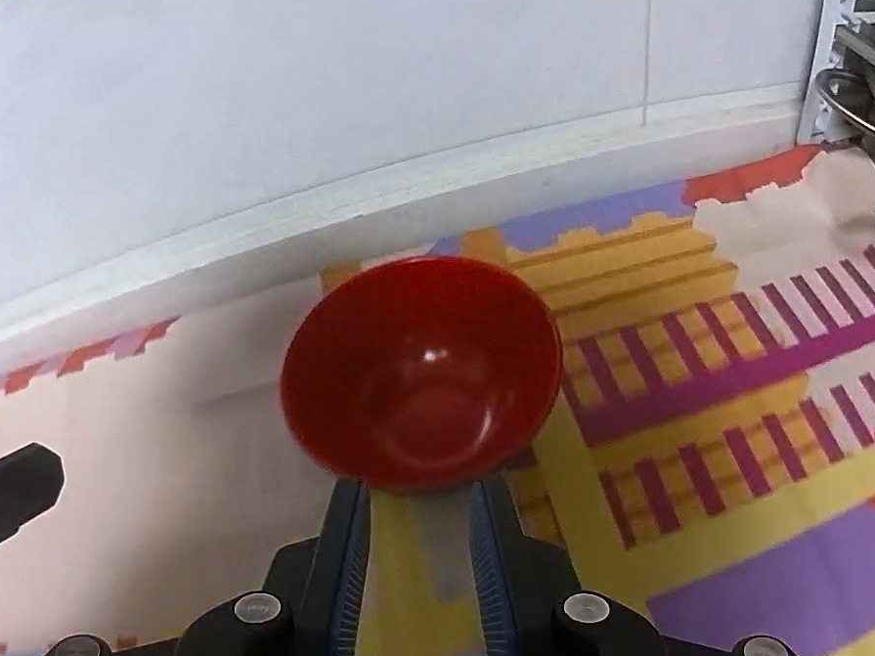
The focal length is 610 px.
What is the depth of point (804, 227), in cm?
34.0
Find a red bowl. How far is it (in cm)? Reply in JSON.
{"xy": [422, 371], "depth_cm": 30.1}
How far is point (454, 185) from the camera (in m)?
0.357
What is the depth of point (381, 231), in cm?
36.5
